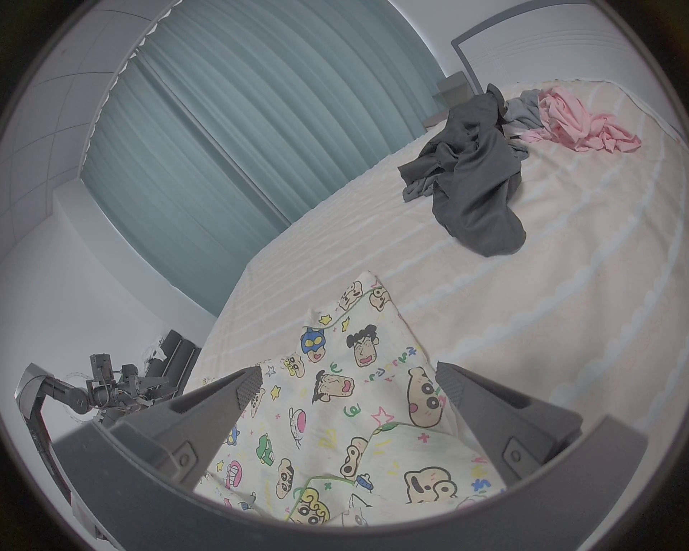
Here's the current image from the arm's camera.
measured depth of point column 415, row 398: 13.1 centimetres
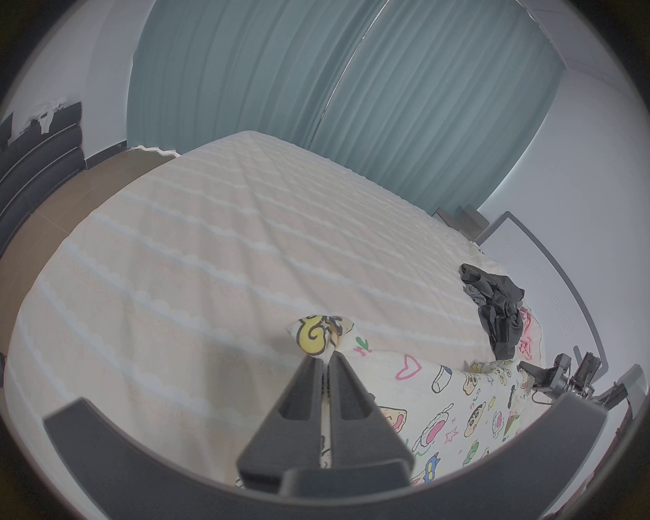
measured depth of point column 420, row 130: 95.8 centimetres
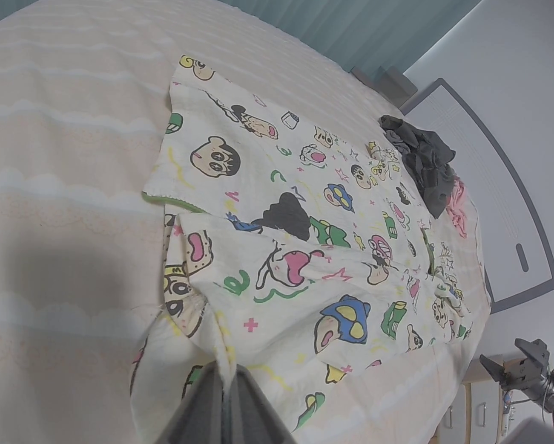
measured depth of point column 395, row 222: 35.4 centimetres
